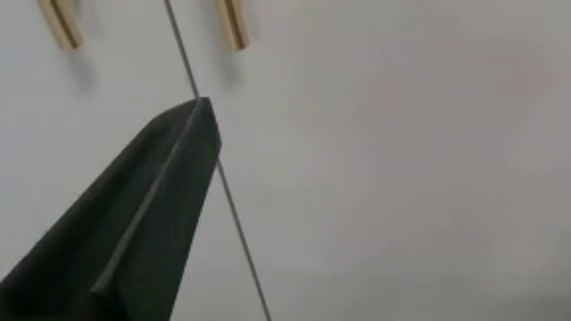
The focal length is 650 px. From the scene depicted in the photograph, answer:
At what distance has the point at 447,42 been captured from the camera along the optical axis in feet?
0.926

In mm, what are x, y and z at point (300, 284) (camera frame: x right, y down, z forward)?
(11, 83, 444)

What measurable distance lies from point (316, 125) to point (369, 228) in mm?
89

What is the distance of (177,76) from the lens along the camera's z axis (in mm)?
322

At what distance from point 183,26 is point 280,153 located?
0.088 meters

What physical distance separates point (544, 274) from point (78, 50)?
30.3 cm

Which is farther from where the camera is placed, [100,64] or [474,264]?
[474,264]

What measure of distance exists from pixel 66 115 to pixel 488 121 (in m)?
0.214

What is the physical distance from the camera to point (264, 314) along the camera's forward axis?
0.480 meters

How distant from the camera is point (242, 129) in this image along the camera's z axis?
0.342 meters

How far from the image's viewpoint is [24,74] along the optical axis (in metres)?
0.337

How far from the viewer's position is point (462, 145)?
12.88 inches

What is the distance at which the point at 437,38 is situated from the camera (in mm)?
281

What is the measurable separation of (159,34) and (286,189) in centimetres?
11.4

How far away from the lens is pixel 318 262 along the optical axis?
1.389 feet

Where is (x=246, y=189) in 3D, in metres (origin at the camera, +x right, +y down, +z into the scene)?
(-0.020, 0.016, 0.377)

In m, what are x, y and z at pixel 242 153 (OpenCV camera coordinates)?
(-0.021, -0.004, 0.357)

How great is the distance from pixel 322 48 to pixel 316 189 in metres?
0.099

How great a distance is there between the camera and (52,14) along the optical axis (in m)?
0.299
